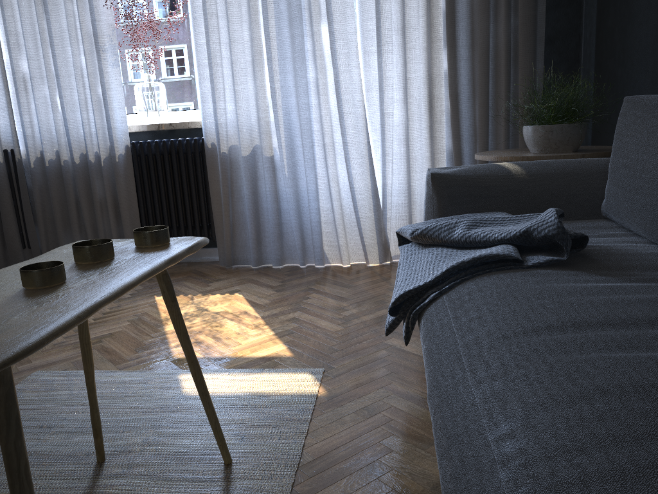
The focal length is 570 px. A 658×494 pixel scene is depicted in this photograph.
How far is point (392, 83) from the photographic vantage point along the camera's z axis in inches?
117

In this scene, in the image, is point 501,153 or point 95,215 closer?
point 501,153

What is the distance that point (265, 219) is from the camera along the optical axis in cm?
324

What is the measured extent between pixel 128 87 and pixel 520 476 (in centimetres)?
350

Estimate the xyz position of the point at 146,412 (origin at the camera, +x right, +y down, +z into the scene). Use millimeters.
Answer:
(-518, 443, 1614)

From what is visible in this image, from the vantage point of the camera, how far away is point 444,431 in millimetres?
832

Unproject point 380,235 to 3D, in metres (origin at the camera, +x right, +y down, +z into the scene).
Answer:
(0.29, -0.11, 3.15)

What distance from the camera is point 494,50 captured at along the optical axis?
2.90 metres

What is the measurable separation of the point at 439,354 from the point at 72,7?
2.96 m

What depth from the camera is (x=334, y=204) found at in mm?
3089

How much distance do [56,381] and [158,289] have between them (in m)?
1.09

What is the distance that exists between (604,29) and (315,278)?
1.83 m

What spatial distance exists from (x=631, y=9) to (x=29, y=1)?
3.00 meters

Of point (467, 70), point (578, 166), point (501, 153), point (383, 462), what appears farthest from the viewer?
point (467, 70)

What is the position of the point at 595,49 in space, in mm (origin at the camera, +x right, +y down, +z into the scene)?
(1327, -1030, 2839)

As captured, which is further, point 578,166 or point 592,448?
point 578,166

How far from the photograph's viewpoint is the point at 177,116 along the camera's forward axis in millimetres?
3525

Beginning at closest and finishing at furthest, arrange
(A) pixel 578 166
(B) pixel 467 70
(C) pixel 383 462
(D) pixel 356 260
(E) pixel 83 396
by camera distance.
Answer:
(C) pixel 383 462 → (E) pixel 83 396 → (A) pixel 578 166 → (B) pixel 467 70 → (D) pixel 356 260

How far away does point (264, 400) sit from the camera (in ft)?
5.39

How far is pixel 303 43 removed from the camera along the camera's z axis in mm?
2949

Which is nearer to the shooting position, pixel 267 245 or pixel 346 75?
pixel 346 75

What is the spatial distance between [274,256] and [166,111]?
110 centimetres

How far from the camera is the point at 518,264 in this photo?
4.29 ft
